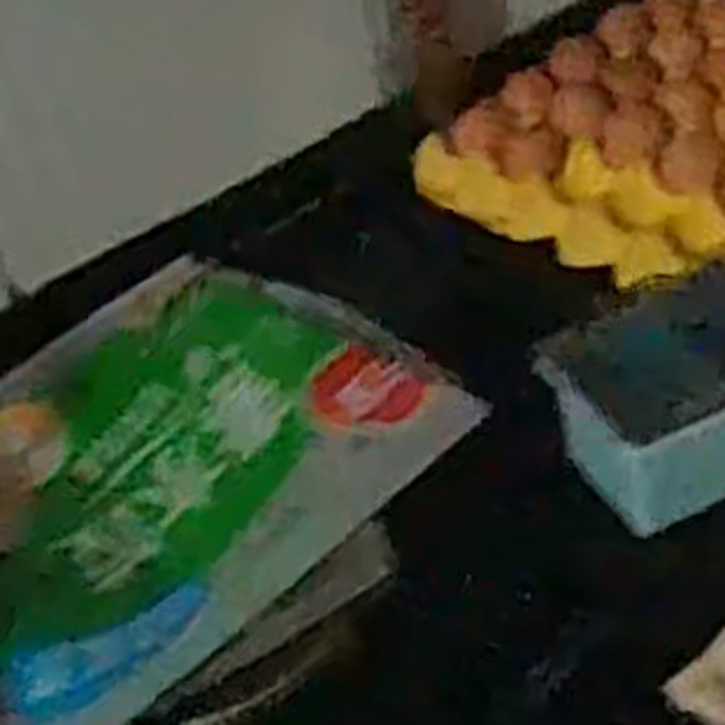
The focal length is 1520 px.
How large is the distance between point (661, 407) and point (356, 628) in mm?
191

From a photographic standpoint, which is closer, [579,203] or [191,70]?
[579,203]

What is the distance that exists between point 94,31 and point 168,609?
18.85 inches

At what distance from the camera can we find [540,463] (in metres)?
0.79

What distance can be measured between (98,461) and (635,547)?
0.926 ft

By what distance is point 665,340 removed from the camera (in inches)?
31.93

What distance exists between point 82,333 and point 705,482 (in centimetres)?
34.0

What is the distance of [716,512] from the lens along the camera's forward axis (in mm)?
800

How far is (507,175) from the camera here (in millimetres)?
1015

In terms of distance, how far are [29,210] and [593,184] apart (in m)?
0.37

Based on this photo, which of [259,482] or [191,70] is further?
[191,70]

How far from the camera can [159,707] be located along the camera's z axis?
0.69 metres

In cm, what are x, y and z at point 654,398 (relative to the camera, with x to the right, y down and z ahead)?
(15.1, 1.9, 77.9)

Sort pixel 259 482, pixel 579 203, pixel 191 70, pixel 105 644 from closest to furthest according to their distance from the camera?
pixel 105 644 → pixel 259 482 → pixel 579 203 → pixel 191 70

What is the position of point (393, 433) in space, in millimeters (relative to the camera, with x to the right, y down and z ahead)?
(16, 36, 764)

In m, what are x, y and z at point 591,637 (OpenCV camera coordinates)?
(0.120, 0.144, 0.787)

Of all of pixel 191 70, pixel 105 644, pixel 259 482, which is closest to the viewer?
pixel 105 644

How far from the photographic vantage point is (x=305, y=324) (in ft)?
2.68

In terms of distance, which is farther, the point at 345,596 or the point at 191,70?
the point at 191,70

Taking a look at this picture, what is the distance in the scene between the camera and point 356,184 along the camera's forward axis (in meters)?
1.05

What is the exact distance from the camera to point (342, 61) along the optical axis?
120.6 cm

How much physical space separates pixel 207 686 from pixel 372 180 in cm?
45.3

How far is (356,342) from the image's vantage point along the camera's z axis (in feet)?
2.63
